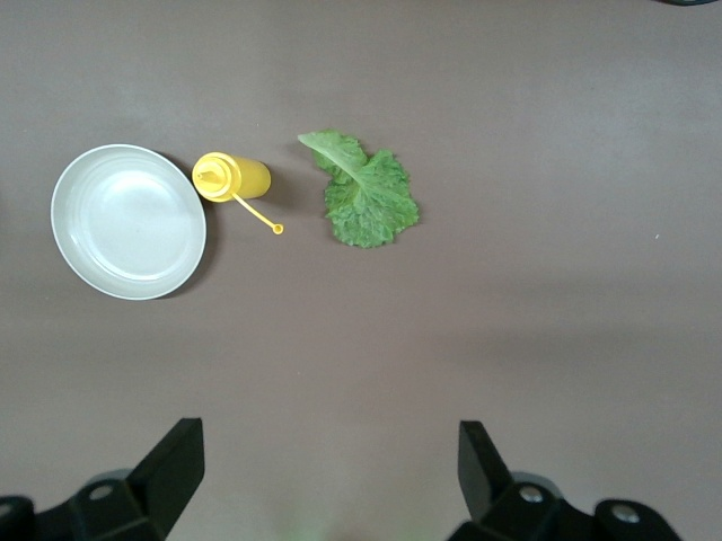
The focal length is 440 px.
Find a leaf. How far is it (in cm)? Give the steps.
Pixel: (372, 207)
Edge pixels: (345, 136), (384, 244)
Apparent size = sqrt((384 - 345)**2 + (244 - 136)**2) = 115 px
True size ~ 14.2 cm
Distance = focal length * true size / apparent size = 440 * 14.2 / 115 = 54.3 cm
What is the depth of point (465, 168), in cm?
54.9
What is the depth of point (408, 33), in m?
0.517
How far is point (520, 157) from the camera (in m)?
0.545
